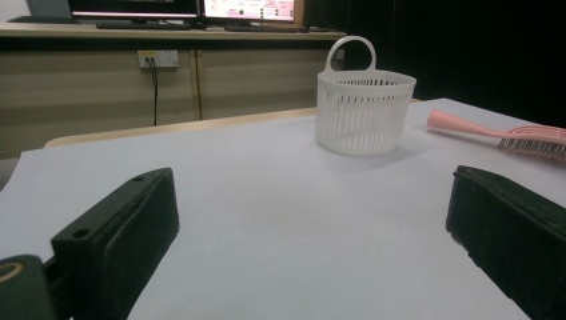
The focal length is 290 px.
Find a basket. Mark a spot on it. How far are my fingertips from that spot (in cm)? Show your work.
Where the fingertips would meet: pixel (308, 179), depth ~ 11.4 cm
Basket: pixel (365, 96), depth ~ 33.8 cm
Ahead = object depth - fingertip depth = 33.8 - 11.4 = 22.4 cm
Right of the fingertips ~ 8.5 cm
Down from the fingertips ~ -8.2 cm
Straight-line distance = sqrt(ahead**2 + right**2 + down**2) = sqrt(22.4**2 + 8.5**2 + (-8.2)**2) = 25.3 cm
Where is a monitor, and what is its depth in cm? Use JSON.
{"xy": [142, 14], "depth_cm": 152.6}
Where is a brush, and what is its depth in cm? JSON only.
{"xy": [539, 140], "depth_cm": 38.7}
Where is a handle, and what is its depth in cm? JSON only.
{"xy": [350, 38], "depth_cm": 39.2}
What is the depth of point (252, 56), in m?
1.507
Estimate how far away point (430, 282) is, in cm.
20.6
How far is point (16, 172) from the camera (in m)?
0.310
